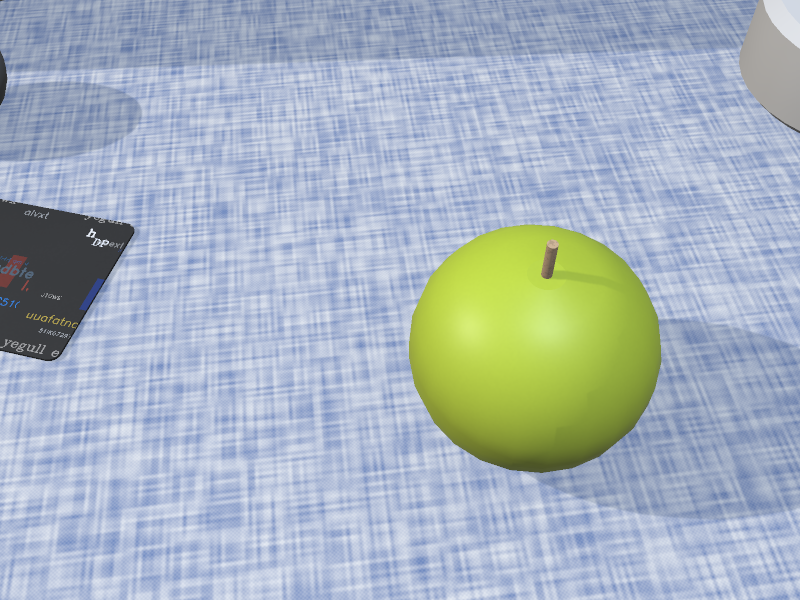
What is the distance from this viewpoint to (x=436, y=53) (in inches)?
12.92

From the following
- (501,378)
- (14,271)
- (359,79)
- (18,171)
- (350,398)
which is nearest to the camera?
(501,378)

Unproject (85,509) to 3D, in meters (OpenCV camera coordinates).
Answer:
(-0.079, 0.053, 0.215)

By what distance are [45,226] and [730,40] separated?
261mm

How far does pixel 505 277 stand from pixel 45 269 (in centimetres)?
15.1

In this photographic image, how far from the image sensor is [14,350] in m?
0.243

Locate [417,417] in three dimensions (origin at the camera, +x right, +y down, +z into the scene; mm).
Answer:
(5, 32, 230)

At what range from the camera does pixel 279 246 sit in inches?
10.56

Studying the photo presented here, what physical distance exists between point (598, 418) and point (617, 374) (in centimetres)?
1.1

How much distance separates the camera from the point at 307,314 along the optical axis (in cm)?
25.2

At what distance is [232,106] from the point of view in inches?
12.21

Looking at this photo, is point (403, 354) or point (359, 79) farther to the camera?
point (359, 79)

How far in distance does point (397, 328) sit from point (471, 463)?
1.87 inches

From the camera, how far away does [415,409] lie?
0.232m

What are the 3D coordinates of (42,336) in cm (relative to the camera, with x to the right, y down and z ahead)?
(-10.3, 1.1, 24.6)

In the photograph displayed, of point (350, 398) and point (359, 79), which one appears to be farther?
point (359, 79)

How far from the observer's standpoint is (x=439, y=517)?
0.697 feet

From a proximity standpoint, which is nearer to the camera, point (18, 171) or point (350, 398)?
point (350, 398)

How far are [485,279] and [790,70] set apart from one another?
163 mm

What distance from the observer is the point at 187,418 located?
0.756 feet

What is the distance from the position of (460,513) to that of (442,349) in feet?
0.159

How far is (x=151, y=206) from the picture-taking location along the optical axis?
279mm

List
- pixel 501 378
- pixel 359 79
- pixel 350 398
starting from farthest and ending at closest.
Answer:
pixel 359 79
pixel 350 398
pixel 501 378
